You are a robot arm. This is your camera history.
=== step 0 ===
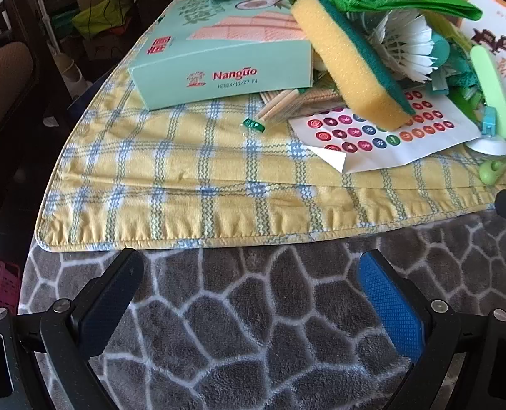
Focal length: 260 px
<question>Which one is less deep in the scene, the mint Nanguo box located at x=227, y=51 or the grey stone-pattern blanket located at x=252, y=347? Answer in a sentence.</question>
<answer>It's the grey stone-pattern blanket.</answer>
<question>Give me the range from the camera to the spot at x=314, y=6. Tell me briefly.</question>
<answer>12.9 cm.</answer>
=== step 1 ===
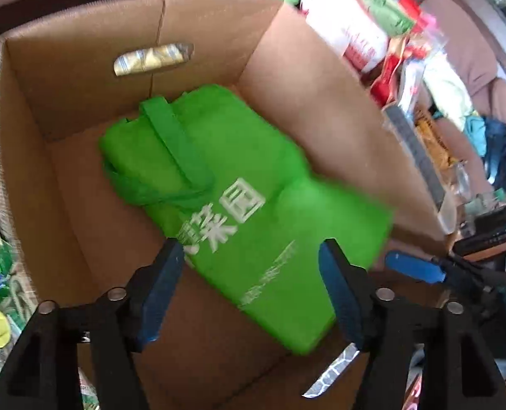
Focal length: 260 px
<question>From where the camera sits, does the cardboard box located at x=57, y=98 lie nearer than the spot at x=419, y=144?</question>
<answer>yes</answer>
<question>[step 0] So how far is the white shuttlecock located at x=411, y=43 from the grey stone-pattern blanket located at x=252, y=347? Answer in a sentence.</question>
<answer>They're about 24.5 cm apart.</answer>
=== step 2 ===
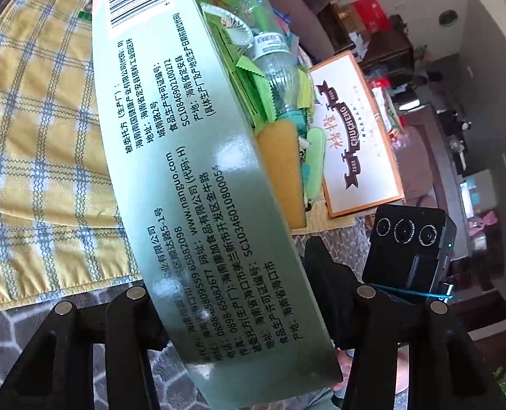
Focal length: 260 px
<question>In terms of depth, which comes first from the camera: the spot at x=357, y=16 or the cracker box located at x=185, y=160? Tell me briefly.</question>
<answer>the cracker box located at x=185, y=160</answer>
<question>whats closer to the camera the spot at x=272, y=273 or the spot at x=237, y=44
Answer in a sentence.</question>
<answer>The spot at x=272, y=273 is closer.</answer>
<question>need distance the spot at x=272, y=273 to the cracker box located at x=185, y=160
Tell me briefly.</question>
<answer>Around 4.4 cm, point to point.</answer>
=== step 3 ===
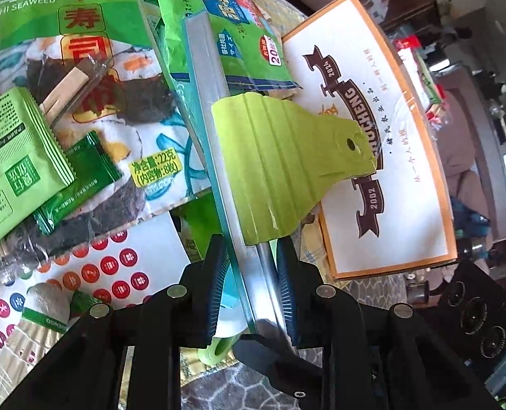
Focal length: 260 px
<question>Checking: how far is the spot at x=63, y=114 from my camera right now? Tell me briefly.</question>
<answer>About 11.2 cm.</answer>
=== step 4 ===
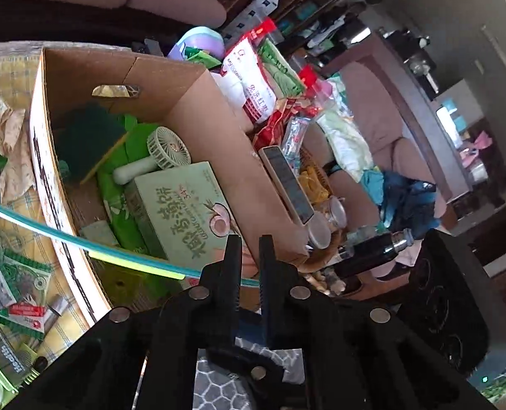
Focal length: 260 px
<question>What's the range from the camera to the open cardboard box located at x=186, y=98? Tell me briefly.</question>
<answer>Maybe 41.5 cm.</answer>
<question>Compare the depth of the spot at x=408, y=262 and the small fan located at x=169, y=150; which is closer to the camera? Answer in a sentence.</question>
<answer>The nearer one is the small fan located at x=169, y=150.</answer>
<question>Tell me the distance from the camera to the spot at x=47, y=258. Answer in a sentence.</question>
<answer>I'd say 23.3 cm.</answer>
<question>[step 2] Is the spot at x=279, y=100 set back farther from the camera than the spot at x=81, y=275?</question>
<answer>yes</answer>
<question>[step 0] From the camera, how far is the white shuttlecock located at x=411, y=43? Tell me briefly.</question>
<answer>Looks like 15.4 cm.</answer>
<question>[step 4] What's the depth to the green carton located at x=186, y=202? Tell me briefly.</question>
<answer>Roughly 35.8 cm.</answer>
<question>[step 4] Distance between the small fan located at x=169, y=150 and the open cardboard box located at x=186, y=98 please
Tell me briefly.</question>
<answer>Estimated: 10.8 cm.</answer>
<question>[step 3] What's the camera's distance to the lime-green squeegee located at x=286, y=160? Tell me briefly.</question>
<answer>Roughly 11.7 cm from the viewpoint.</answer>
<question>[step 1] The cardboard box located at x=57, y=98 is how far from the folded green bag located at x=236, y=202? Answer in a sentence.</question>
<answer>They're about 20.5 cm apart.</answer>
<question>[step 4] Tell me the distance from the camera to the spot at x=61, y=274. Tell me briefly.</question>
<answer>Around 24.3 cm.</answer>
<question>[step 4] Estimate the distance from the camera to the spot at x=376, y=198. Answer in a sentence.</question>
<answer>The depth is 136.0 cm.</answer>
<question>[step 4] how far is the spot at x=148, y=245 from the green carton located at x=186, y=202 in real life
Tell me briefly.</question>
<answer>About 8.3 cm apart.</answer>
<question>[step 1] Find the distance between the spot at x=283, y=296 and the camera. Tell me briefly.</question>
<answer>22.4 cm or so.</answer>
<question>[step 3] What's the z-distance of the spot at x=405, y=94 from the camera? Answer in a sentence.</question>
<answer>It's roughly 21.2 cm from the lens.</answer>
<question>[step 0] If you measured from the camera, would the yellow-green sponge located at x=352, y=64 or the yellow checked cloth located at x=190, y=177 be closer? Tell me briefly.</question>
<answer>The yellow-green sponge, by the look of it.</answer>
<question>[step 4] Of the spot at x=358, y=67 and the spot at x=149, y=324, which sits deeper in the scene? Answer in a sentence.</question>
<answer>The spot at x=358, y=67 is further away.</answer>
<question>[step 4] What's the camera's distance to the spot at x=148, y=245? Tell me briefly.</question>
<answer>Close to 33.4 cm.</answer>
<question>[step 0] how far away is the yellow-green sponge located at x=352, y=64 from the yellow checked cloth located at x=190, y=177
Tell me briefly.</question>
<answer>Roughly 11.6 cm.</answer>
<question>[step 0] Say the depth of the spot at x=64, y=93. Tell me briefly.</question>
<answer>Looks like 62.7 cm.</answer>
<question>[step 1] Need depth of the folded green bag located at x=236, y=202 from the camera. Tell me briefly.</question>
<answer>About 25.4 cm from the camera.</answer>
